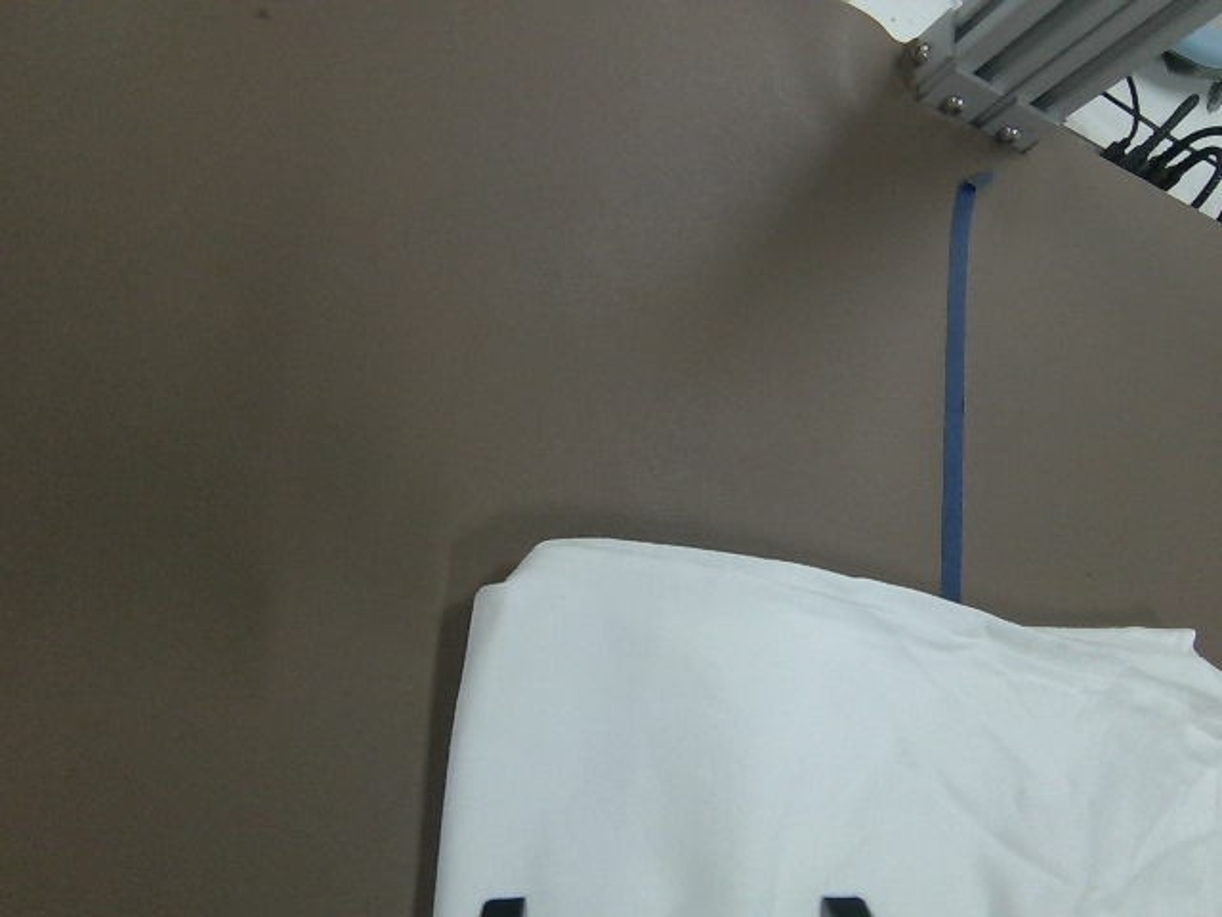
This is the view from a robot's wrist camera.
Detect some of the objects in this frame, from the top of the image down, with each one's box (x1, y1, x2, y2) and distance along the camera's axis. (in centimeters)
- aluminum profile frame: [905, 0, 1222, 151], 36.1 cm
- blue tape strip: [941, 174, 991, 602], 38.6 cm
- white cloth: [435, 541, 1222, 917], 26.4 cm

